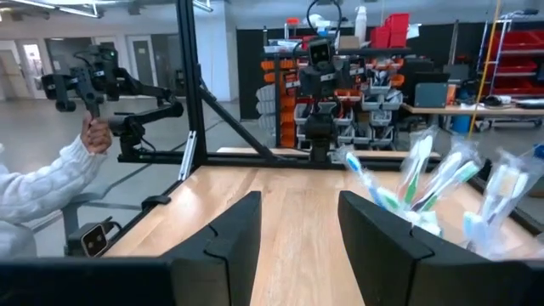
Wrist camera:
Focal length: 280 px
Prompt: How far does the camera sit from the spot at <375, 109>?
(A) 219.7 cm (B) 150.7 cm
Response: A

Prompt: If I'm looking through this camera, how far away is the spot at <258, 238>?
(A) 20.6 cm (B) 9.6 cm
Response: B

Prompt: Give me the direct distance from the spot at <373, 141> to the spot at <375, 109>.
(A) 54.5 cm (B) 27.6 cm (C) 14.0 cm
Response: B

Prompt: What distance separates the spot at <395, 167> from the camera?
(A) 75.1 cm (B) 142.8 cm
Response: A

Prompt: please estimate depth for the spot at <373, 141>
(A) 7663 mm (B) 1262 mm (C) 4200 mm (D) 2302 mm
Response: D

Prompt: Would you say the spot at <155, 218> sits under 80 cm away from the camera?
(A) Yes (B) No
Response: A

